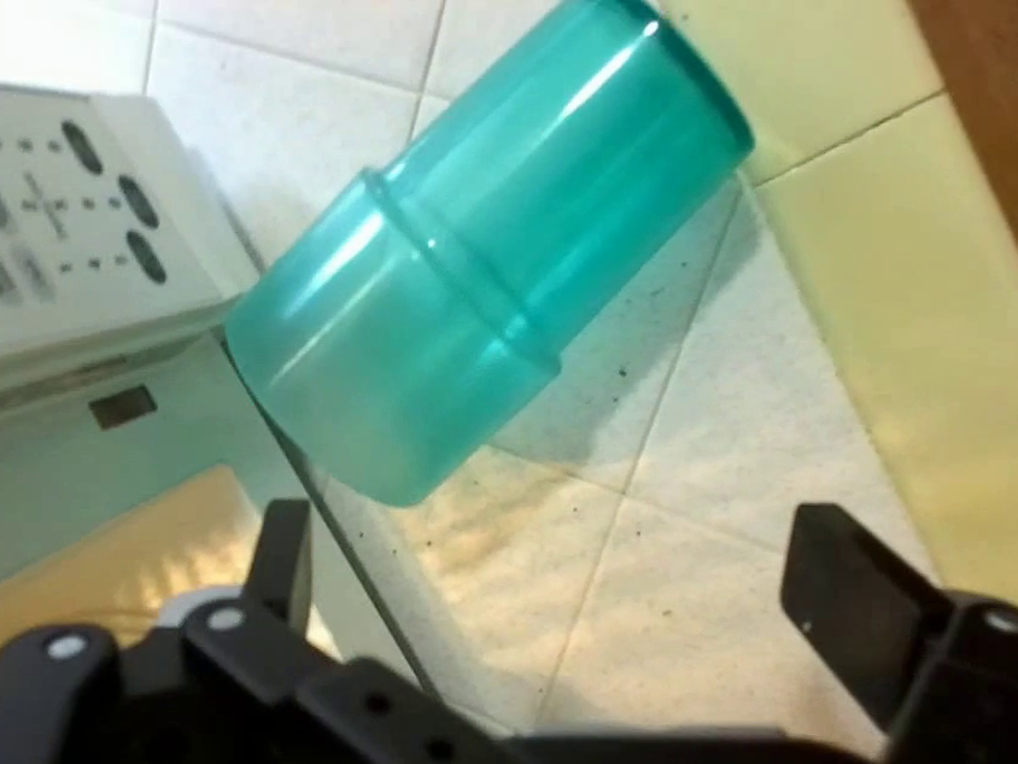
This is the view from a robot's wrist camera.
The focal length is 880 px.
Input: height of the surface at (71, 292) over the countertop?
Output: Relative to the countertop, the height of the surface at (71, 292) is 11.4 cm.
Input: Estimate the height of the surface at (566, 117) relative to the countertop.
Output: Relative to the countertop, the height of the surface at (566, 117) is 6.1 cm.
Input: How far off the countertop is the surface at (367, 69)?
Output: Relative to the countertop, the height of the surface at (367, 69) is 0.0 cm.
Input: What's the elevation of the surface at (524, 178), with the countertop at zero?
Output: Relative to the countertop, the height of the surface at (524, 178) is 6.4 cm.
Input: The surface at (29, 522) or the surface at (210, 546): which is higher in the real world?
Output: The one that's higher is the surface at (29, 522).
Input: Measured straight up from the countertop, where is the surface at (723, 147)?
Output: The surface at (723, 147) is 4.7 cm above the countertop.
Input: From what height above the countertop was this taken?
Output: The camera is 30.2 cm above the countertop.
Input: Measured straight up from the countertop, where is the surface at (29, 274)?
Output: Measured up from the countertop, the surface at (29, 274) is at 12.4 cm.
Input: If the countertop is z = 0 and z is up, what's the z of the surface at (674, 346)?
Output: Relative to the countertop, the height of the surface at (674, 346) is 0.0 cm.
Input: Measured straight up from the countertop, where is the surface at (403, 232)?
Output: The surface at (403, 232) is 7.5 cm above the countertop.
